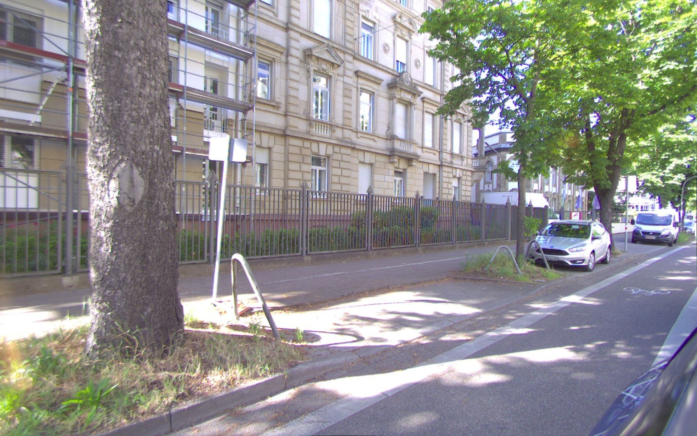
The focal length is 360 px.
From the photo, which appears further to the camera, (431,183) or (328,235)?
(431,183)

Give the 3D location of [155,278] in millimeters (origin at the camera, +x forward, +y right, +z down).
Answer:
(7107, -3718, 1220)

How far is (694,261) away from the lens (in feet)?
42.7

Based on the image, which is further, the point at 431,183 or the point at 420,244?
the point at 431,183

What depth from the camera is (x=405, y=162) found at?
21957mm

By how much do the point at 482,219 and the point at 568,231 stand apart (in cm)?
403

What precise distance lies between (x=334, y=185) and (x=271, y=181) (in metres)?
3.40

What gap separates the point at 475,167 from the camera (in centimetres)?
2701

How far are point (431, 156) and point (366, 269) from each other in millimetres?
16442

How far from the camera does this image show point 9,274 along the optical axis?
22.8 ft

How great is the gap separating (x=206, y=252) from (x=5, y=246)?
326 cm

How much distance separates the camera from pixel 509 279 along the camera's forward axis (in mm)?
8381

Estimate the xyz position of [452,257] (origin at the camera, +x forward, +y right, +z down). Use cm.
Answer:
(1179, 355, 138)

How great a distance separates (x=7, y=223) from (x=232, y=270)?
394 cm

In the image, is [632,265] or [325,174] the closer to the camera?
[632,265]

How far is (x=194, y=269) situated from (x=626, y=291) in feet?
30.3

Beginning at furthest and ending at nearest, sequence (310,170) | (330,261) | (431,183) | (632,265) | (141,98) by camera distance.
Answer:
(431,183)
(310,170)
(632,265)
(330,261)
(141,98)

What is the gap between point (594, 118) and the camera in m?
16.2

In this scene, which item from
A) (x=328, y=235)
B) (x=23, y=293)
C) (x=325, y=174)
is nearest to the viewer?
(x=23, y=293)

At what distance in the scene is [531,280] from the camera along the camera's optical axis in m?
8.36

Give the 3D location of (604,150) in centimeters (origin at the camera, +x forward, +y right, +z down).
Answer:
(1609, 1163, -271)

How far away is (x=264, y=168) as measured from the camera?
1603 cm

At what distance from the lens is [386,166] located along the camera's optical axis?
68.1 feet
